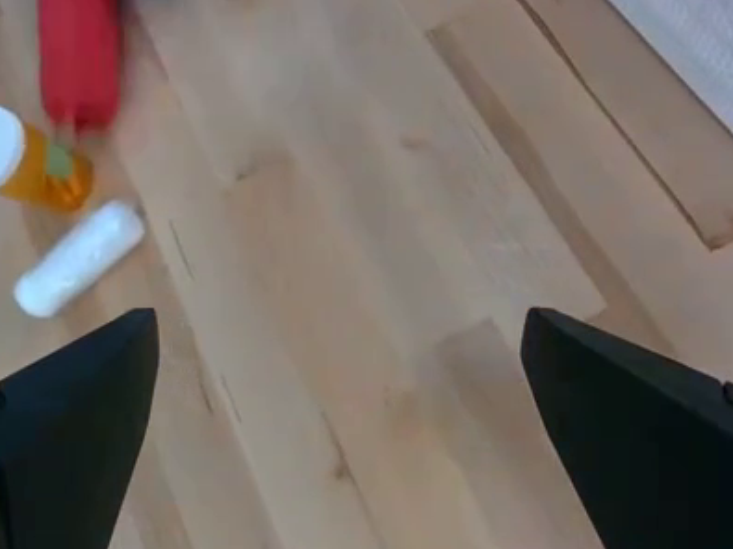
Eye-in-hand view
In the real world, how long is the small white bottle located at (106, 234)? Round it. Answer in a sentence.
Lengthwise, the small white bottle located at (106, 234) comes in at around 8 centimeters.
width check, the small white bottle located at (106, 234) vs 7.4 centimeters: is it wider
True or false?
false
